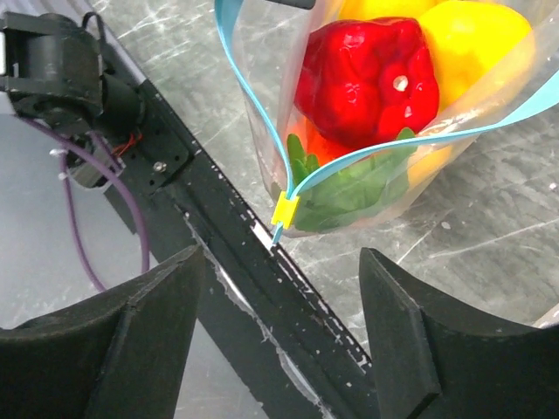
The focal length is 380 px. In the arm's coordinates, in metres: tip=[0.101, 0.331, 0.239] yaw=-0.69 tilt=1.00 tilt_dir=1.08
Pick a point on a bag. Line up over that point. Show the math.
Bag: at (368, 130)
Where the gripper would land: (360, 250)
Gap right in the picture ~ 0.028 m
Gap up in the picture ~ 0.066 m
Picture right, in the arm's axes = (cos(yaw), sin(yaw)) = (cos(-0.69), sin(-0.69)) = (0.771, -0.637)
Picture up, in the arm's axes = (-sin(yaw), cos(yaw)) = (0.637, 0.771)
Move = gap right * picture right + gap up * picture up = 0.028 * (0.771, -0.637) + 0.066 * (0.637, 0.771) = (0.064, 0.033) m
Target = tip + move = (0.101, 0.331) + (0.064, 0.033) = (0.165, 0.364) m
Distance to move = sqrt(0.064**2 + 0.033**2) = 0.072 m
Lined up already (within 0.02 m)? 0.072 >= 0.02, so no
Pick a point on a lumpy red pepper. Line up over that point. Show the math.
Lumpy red pepper: at (368, 89)
Where the gripper would land: (360, 250)
Gap right in the picture ~ 0.029 m
Gap up in the picture ~ 0.085 m
Picture right, in the arm's axes = (cos(yaw), sin(yaw)) = (cos(-0.69), sin(-0.69)) = (0.771, -0.637)
Picture up, in the arm's axes = (-sin(yaw), cos(yaw)) = (0.637, 0.771)
Move = gap right * picture right + gap up * picture up = 0.029 * (0.771, -0.637) + 0.085 * (0.637, 0.771) = (0.077, 0.047) m
Target = tip + move = (0.101, 0.331) + (0.077, 0.047) = (0.178, 0.378) m
Distance to move = sqrt(0.077**2 + 0.047**2) = 0.090 m
Lined up already (within 0.02 m)? 0.090 >= 0.02, so no
